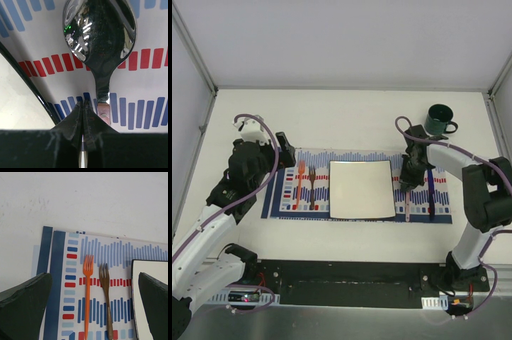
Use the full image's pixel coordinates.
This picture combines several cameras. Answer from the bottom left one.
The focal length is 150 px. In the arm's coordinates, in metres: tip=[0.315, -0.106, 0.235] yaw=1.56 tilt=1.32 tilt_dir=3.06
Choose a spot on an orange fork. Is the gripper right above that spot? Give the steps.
Orange fork: at (87, 298)
Going straight down, the gripper lands at: (71, 303)
Gap right in the image ≈ 0.033 m
Gap up in the image ≈ 0.013 m
Image right, in the arm's axes = (cos(yaw), sin(yaw)) = (cos(1.56), sin(1.56)) = (0.011, 1.000)
Image up, in the arm's axes = (-sin(yaw), cos(yaw)) = (-1.000, 0.011)
Move = gap right * image right + gap up * image up = 0.033 * (0.011, 1.000) + 0.013 * (-1.000, 0.011) = (-0.013, 0.033) m
New position = tip + move = (0.315, -0.106) + (-0.013, 0.033) = (0.302, -0.073) m
Distance to move = sqrt((-0.013)^2 + 0.033^2) = 0.035 m
Lined up (within 0.02 m)? 0.035 >= 0.02, so no
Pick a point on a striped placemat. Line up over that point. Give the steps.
Striped placemat: at (155, 254)
Going straight down, the gripper lands at: (71, 303)
Gap right in the image ≈ 0.215 m
Gap up in the image ≈ 0.136 m
Image right, in the arm's axes = (cos(yaw), sin(yaw)) = (cos(1.56), sin(1.56)) = (0.011, 1.000)
Image up, in the arm's axes = (-sin(yaw), cos(yaw)) = (-1.000, 0.011)
Move = gap right * image right + gap up * image up = 0.215 * (0.011, 1.000) + 0.136 * (-1.000, 0.011) = (-0.134, 0.216) m
New position = tip + move = (0.315, -0.106) + (-0.134, 0.216) = (0.181, 0.110) m
Distance to move = sqrt((-0.134)^2 + 0.216^2) = 0.254 m
Lined up to begin with (within 0.02 m)? 0.254 >= 0.02, so no
